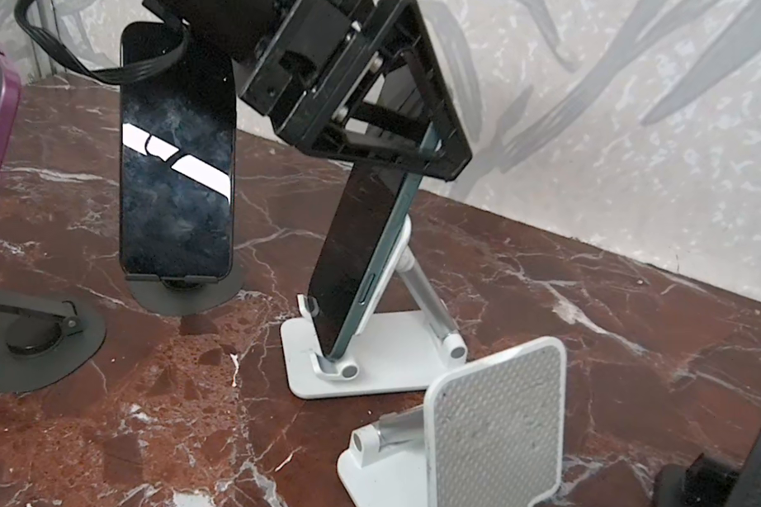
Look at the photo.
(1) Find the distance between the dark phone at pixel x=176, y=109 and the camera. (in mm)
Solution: 348 millimetres
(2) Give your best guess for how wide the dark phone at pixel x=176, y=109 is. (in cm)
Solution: 7.0 centimetres
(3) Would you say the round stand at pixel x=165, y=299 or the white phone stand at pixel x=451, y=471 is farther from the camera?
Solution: the round stand
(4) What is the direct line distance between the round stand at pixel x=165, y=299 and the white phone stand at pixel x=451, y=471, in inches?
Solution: 9.9 inches
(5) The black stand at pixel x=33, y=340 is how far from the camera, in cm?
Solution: 35.1 centimetres
